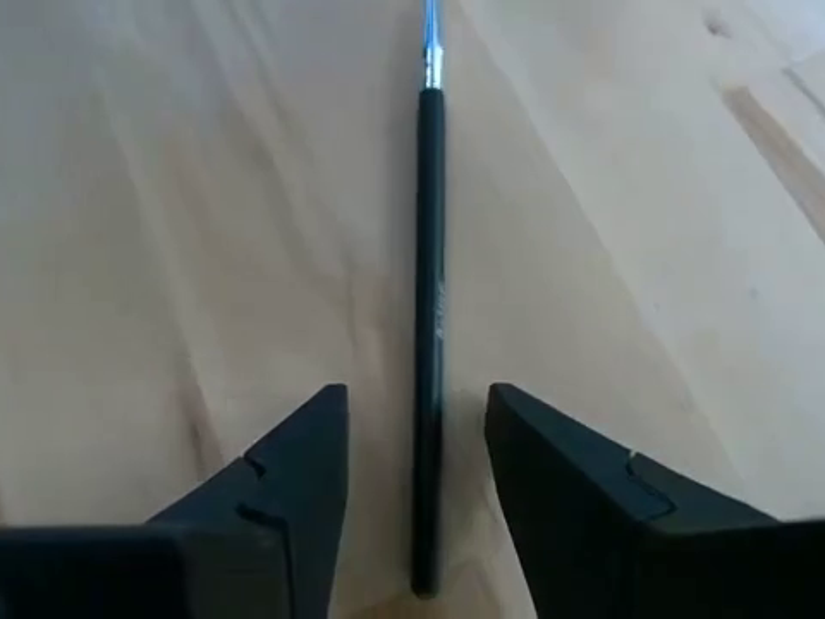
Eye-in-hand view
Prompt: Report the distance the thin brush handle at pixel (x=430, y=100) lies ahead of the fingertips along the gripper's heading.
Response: 4 centimeters forward.

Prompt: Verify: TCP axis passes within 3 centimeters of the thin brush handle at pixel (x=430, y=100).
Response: no

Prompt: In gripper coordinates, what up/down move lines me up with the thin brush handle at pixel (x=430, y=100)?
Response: 6 centimeters up.

